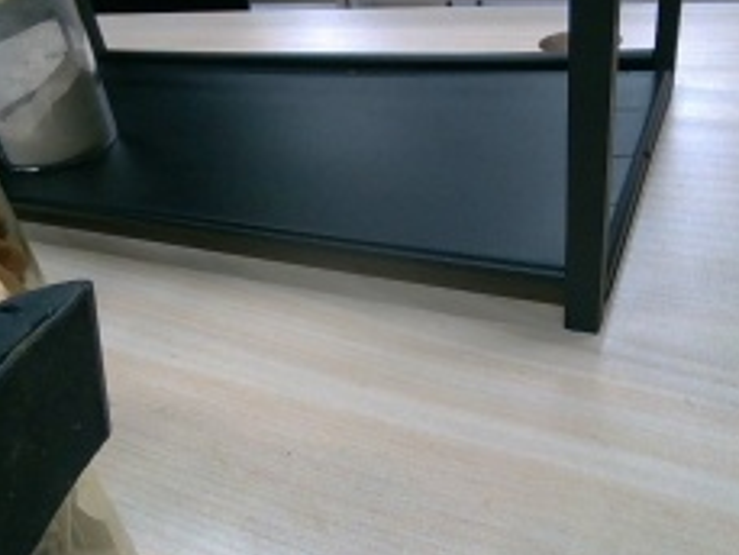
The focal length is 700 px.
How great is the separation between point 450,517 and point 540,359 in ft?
0.14

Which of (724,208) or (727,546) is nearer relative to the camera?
(727,546)

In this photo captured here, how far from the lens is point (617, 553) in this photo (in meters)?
0.11

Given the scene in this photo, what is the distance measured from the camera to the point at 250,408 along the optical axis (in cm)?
14.9

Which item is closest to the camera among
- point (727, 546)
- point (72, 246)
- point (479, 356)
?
point (727, 546)

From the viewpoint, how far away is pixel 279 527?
0.12 m

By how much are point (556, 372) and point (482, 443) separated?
0.03 meters

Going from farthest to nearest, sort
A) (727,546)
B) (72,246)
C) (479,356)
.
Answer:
1. (72,246)
2. (479,356)
3. (727,546)

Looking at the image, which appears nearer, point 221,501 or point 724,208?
point 221,501

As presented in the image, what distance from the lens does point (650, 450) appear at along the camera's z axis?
0.13 metres

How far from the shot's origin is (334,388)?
15.1 centimetres

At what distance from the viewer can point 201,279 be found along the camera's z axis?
197mm

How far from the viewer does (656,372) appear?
14.3cm

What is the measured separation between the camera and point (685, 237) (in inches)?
7.13

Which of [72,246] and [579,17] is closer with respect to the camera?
[579,17]

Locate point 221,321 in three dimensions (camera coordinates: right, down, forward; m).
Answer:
(-0.038, 0.011, 0.178)

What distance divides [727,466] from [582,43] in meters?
0.08

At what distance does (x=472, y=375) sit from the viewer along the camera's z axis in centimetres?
14.8

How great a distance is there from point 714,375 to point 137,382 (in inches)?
4.87

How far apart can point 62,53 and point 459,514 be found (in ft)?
0.69

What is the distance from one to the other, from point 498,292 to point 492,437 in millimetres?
44

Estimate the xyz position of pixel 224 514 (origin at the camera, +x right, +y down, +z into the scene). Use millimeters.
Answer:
(-26, 43, 127)

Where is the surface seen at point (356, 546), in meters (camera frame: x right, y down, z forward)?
(-0.002, 0.045, 0.118)
